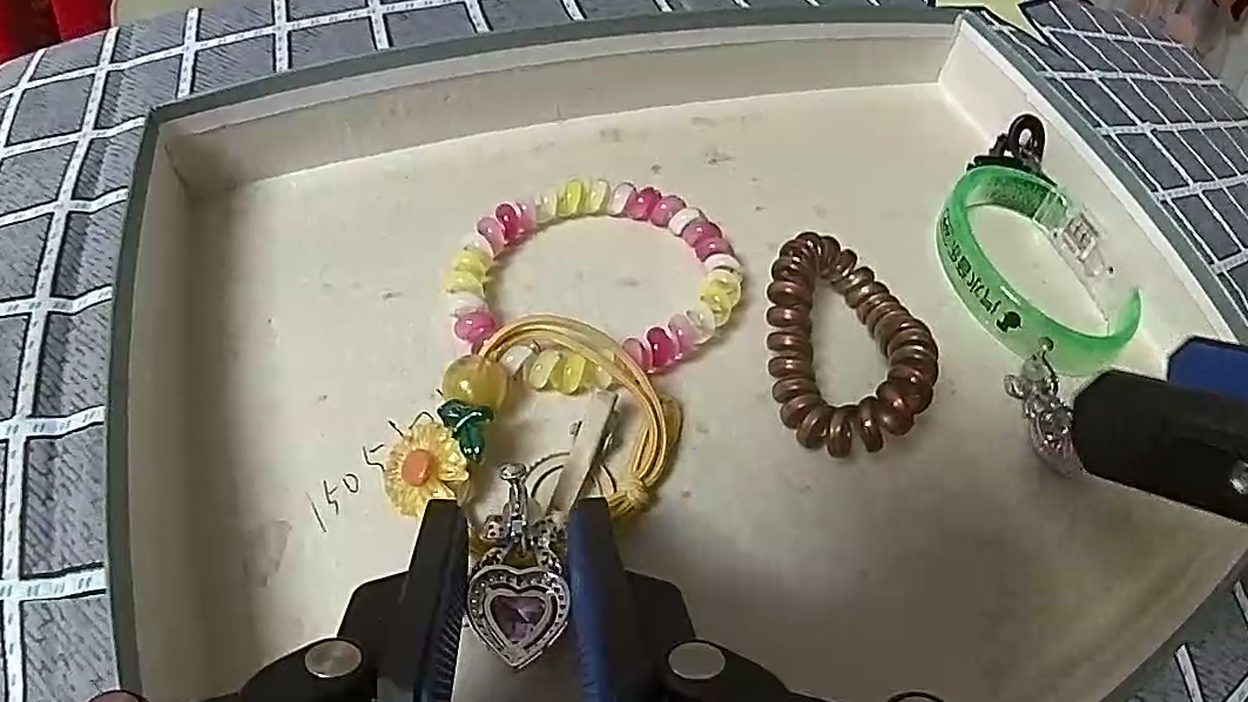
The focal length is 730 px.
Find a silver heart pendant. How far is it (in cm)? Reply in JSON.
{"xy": [514, 606], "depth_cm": 12.9}
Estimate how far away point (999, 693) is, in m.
0.116
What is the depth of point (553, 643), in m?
0.127
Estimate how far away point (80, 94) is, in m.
0.239
